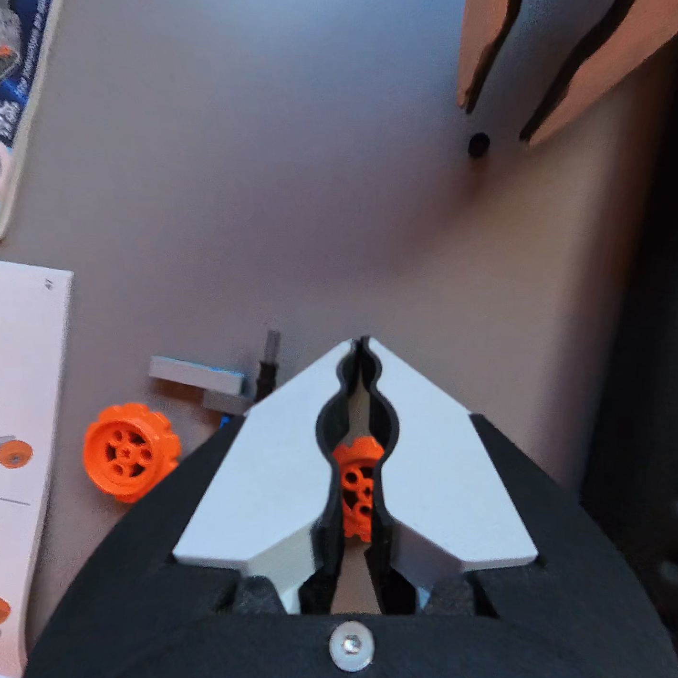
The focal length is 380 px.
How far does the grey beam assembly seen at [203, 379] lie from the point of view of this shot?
0.158 meters
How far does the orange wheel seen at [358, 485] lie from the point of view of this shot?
0.141 meters
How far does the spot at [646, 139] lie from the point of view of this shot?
0.142 meters
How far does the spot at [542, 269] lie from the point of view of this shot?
0.145 meters
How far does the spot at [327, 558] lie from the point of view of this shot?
0.074 meters
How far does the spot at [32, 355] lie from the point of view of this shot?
0.176 meters
